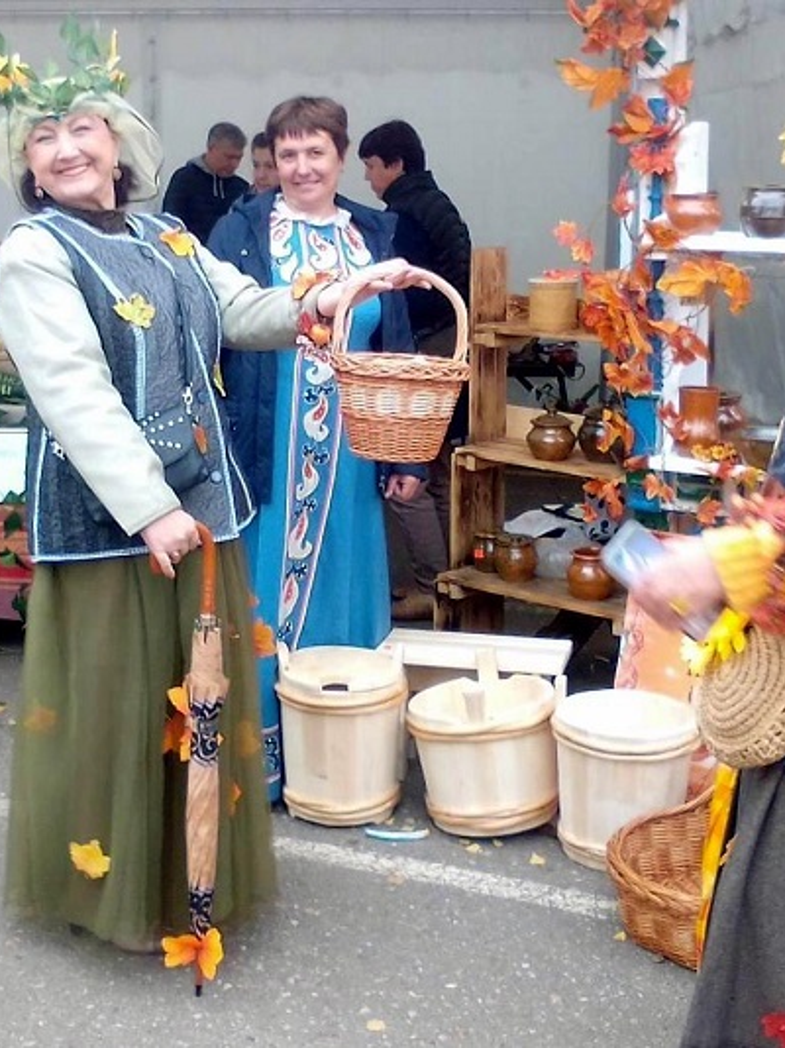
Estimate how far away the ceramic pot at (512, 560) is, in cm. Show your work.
Edges: (514, 533), (514, 583)
Physical span: about 16.4 cm
Span in pixels = 583 - 533 = 50 px
Focal length: about 1530 px
Depth = focal length * physical span / span in pixels = 1530 * 16.4 / 50 = 501.8 cm
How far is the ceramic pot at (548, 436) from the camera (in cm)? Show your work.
Edges: (525, 439), (577, 439)
Physical span: about 16.5 cm
Span in pixels = 577 - 525 = 52 px
Depth = focal length * physical span / span in pixels = 1530 * 16.5 / 52 = 485.5 cm
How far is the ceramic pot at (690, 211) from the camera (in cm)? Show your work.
Edges: (665, 214), (722, 214)
Physical span: about 15.9 cm
Span in pixels = 722 - 665 = 57 px
Depth = focal length * physical span / span in pixels = 1530 * 15.9 / 57 = 426.8 cm
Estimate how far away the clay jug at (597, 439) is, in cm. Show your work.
Edges: (602, 406), (602, 461)
Physical span: about 17.7 cm
Span in pixels = 461 - 406 = 55 px
Depth = focal length * physical span / span in pixels = 1530 * 17.7 / 55 = 492.4 cm
